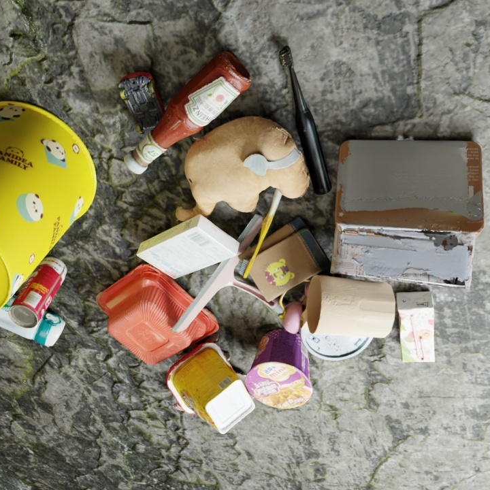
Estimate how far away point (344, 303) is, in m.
0.855
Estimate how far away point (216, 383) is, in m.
1.014
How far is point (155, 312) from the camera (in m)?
1.056
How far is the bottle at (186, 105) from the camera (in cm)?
83.4
